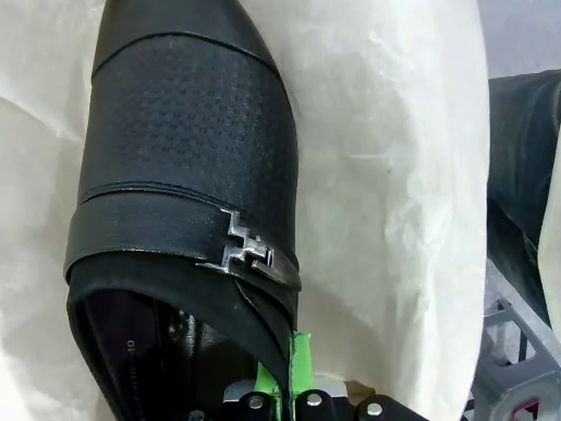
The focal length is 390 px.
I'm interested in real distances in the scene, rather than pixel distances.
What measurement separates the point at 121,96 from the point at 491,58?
1.38 metres

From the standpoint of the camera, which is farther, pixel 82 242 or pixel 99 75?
pixel 99 75

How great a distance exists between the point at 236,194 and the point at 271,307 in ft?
0.12

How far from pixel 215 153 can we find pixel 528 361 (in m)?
1.10

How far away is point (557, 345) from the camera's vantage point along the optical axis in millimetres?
1209

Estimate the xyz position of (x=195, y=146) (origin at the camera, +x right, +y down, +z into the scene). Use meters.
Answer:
(-0.027, -0.021, 0.124)

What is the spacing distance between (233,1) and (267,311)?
0.427 ft

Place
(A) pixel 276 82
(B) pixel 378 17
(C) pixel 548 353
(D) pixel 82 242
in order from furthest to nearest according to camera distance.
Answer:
1. (C) pixel 548 353
2. (A) pixel 276 82
3. (B) pixel 378 17
4. (D) pixel 82 242

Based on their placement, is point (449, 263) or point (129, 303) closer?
point (129, 303)

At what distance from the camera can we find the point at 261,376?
0.11m

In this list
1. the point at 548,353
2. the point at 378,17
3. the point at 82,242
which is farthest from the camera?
the point at 548,353

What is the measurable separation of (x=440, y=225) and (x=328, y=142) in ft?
0.19

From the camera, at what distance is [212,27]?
0.14 m

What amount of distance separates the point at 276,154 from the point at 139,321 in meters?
0.08

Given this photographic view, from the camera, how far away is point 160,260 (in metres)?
0.10

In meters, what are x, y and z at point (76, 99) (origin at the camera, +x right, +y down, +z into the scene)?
(-0.129, -0.073, 0.222)

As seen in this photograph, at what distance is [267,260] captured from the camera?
123 millimetres

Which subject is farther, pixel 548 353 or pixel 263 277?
pixel 548 353

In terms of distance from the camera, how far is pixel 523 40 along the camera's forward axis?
3.734 ft

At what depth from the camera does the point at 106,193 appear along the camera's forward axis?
11.3 cm

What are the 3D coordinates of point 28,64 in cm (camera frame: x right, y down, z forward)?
(-14.3, -8.7, 18.4)

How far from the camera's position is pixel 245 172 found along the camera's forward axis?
0.13 metres

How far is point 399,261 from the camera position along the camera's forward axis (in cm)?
15.0
